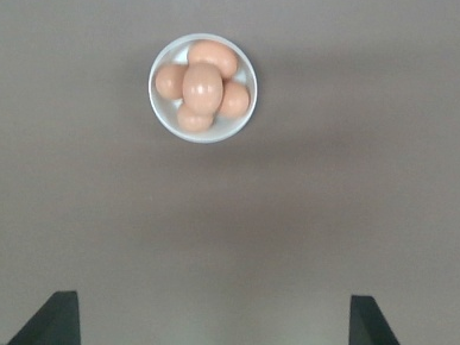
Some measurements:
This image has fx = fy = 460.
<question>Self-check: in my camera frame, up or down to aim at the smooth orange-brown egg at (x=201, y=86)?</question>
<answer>Up</answer>
